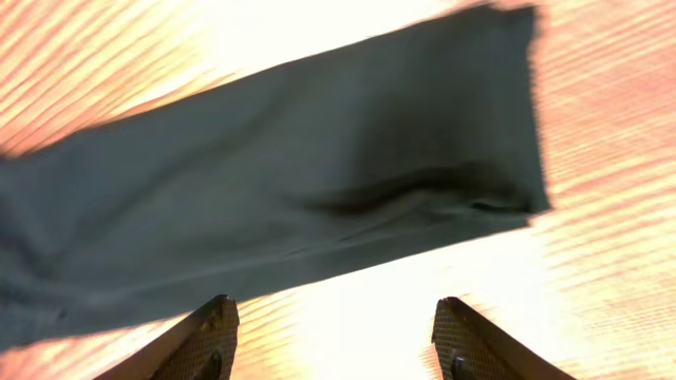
Taking 10 centimetres as the threshold, is the spot at pixel x=246, y=143 beyond it from the camera? Yes or no?
yes

What distance separates the spot at pixel x=119, y=312 from the camera, in cm?
32.5 centimetres

Work out how far the spot at pixel x=235, y=78 is from the camera's viewpoint. [cm]
22.3 centimetres

Which is nearer to the camera, would you say: the spot at pixel x=288, y=108 or the spot at pixel x=57, y=361?
the spot at pixel x=288, y=108

Along the viewing direction, how far away is the spot at pixel x=269, y=162, in cm?
24.3 centimetres

The spot at pixel x=235, y=78 and the spot at pixel x=288, y=108: distance, in cm?
4.0 centimetres

